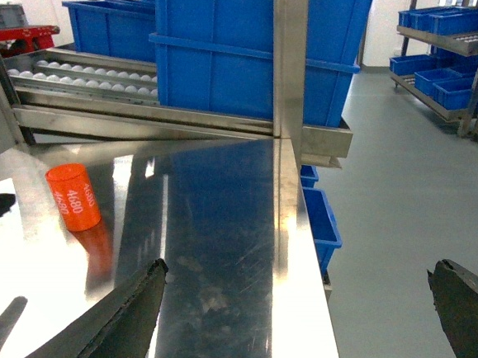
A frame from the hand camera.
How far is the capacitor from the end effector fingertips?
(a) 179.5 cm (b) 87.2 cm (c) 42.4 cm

(c) 42.4 cm

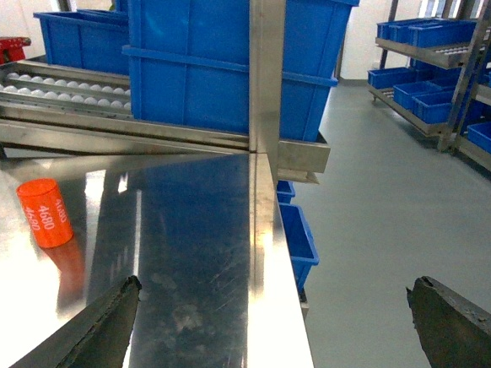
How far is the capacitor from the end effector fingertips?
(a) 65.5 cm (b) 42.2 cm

(b) 42.2 cm

